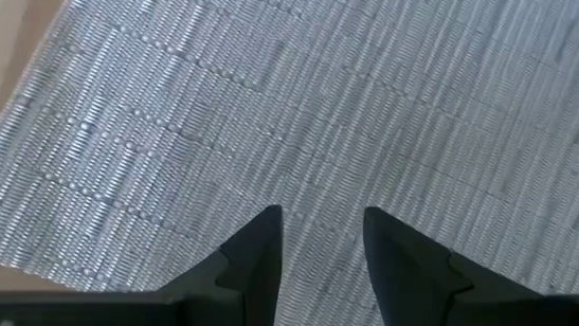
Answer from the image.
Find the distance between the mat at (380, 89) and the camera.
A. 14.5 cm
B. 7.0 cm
A.
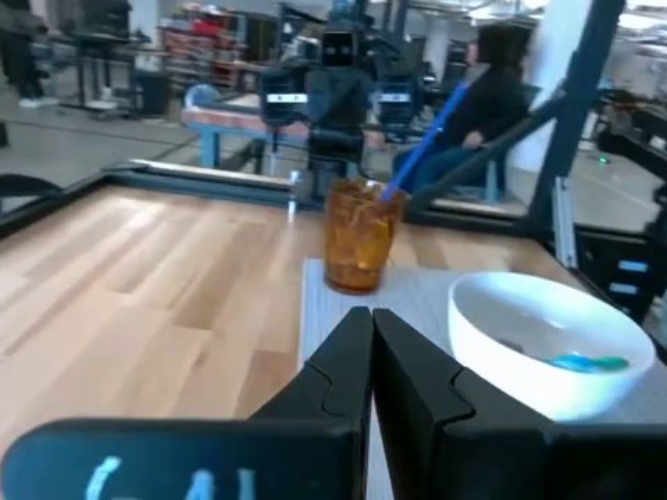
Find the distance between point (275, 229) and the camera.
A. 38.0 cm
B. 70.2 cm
B.
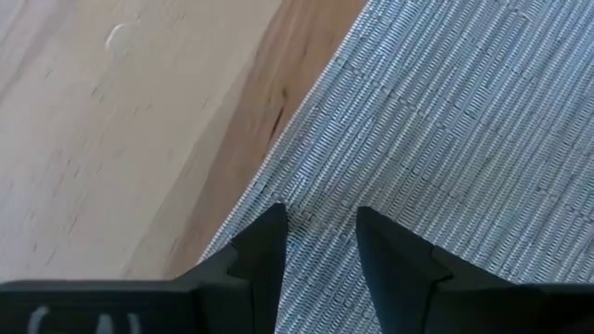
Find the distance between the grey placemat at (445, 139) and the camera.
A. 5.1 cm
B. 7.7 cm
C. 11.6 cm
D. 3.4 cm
C.
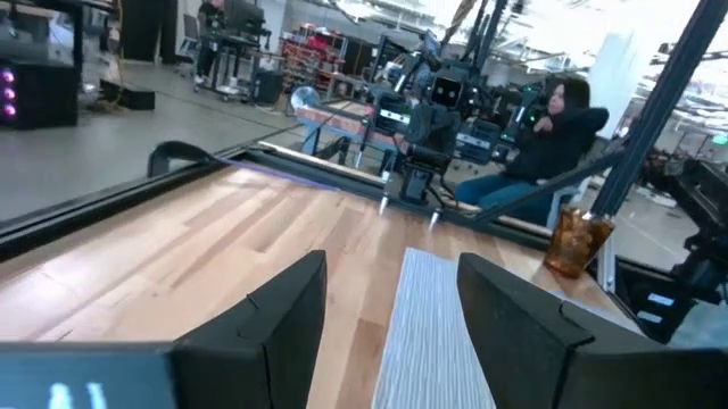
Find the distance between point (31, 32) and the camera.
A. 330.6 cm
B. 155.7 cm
A.
